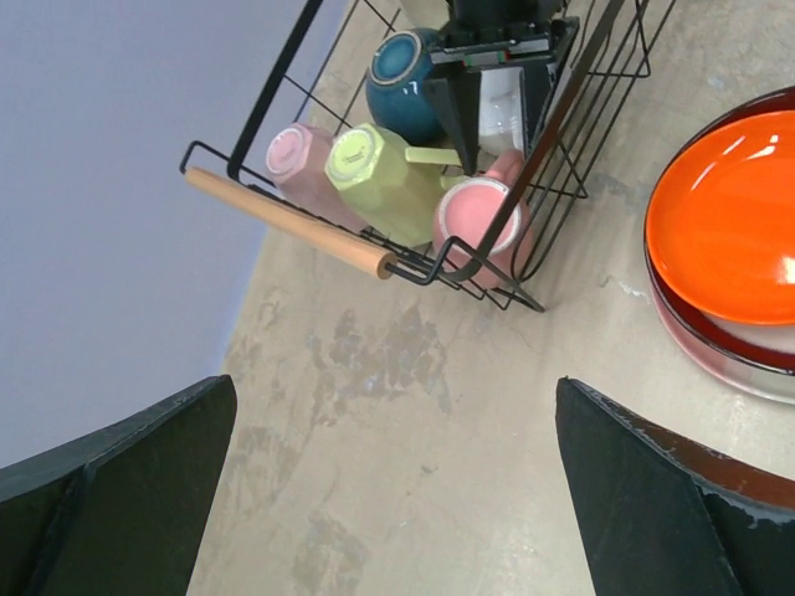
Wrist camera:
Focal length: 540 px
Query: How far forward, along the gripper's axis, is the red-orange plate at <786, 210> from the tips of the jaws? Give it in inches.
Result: 7.8
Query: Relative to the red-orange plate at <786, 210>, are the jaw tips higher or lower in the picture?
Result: lower
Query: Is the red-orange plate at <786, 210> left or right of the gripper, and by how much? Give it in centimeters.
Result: right 25.0
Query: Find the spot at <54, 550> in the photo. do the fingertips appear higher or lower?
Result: higher
